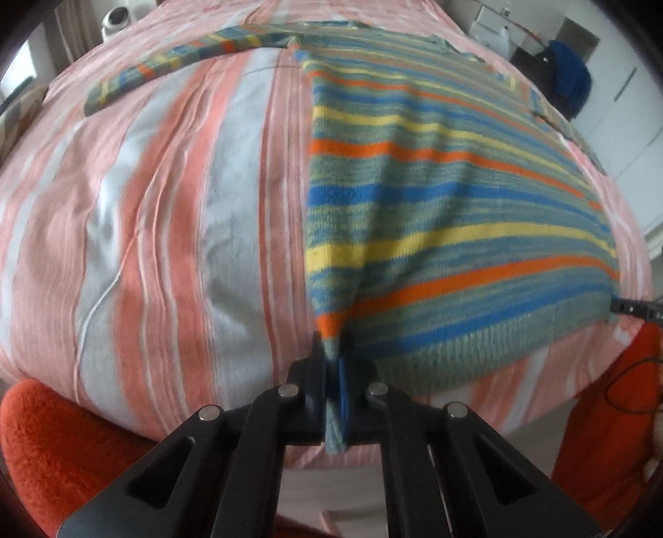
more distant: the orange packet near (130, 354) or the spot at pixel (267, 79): Not in view
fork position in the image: No fork in view
